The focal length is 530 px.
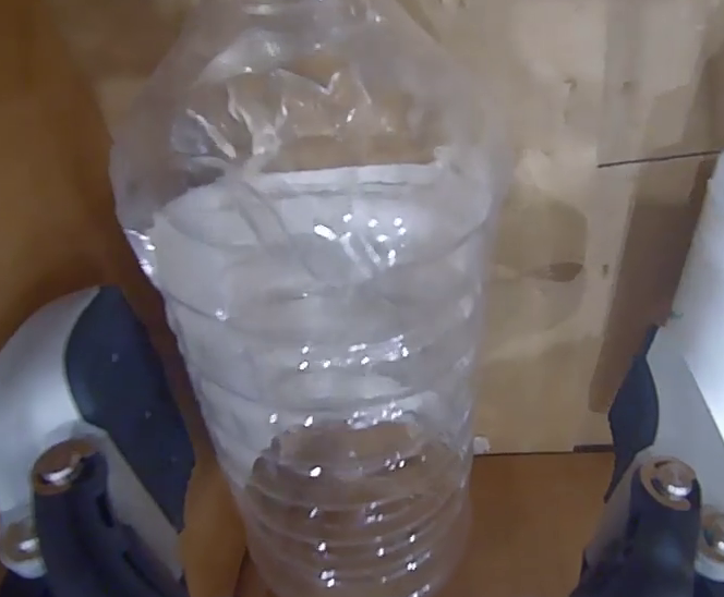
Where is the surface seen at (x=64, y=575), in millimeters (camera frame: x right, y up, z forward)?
(-38, -36, 66)

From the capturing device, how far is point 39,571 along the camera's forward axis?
0.254ft

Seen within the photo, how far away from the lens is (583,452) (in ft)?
0.60

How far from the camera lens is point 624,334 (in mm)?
154

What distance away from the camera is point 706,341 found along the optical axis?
115 millimetres

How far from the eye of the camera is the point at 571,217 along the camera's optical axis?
133mm

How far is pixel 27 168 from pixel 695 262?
146 millimetres

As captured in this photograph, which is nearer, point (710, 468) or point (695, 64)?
point (710, 468)

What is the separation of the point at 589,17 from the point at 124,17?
0.320 feet

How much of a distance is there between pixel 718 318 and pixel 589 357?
0.05m

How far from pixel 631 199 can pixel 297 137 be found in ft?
0.30

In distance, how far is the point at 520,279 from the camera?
0.482 feet

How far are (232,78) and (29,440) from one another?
0.06 metres

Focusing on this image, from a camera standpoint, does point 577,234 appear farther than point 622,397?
Yes

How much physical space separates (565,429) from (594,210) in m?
0.08

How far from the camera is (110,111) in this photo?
12.5 cm

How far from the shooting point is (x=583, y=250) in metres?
0.14

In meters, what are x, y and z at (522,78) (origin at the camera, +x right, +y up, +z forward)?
(0.035, 0.048, 0.113)

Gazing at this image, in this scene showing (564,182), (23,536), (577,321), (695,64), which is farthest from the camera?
(577,321)

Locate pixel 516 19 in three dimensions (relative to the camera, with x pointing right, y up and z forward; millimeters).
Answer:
(32, 58, 106)

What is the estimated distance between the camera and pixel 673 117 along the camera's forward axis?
11.3 centimetres

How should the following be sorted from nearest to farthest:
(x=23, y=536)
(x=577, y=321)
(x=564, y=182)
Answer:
(x=23, y=536)
(x=564, y=182)
(x=577, y=321)

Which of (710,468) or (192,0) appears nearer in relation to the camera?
(710,468)
